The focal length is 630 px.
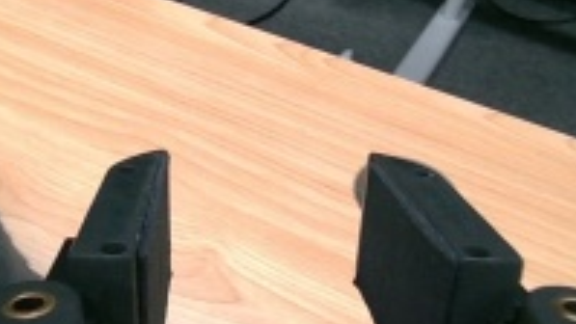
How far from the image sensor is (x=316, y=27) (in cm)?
151.3

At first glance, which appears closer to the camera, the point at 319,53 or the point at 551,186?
the point at 551,186

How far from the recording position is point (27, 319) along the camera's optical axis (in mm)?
64

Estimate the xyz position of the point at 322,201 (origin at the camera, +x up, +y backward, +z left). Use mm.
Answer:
(-18, -292, -15)

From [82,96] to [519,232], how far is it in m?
0.223

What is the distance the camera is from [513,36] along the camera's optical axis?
1.569 m

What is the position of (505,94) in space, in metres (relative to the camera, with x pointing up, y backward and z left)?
(0.143, -1.407, -0.457)

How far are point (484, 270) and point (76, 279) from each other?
0.049 m

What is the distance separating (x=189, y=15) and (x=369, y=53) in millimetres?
1113

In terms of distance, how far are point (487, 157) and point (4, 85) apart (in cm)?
25.2

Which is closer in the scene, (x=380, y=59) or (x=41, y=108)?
(x=41, y=108)

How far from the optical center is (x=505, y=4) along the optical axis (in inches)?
65.84

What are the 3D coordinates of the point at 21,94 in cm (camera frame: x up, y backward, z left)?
(3.6, -31.7, 14.0)

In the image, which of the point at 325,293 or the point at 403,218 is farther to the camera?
the point at 325,293

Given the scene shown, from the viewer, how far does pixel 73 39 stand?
1.166ft

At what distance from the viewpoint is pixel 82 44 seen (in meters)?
0.352

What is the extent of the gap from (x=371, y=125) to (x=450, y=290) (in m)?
0.258

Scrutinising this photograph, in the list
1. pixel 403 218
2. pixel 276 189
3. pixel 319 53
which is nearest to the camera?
pixel 403 218

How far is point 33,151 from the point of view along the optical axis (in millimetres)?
290

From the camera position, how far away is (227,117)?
324 millimetres

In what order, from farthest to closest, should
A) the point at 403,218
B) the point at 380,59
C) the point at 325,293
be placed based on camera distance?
1. the point at 380,59
2. the point at 325,293
3. the point at 403,218

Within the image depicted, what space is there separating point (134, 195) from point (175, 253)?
0.176m

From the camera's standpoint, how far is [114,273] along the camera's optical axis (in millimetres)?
73
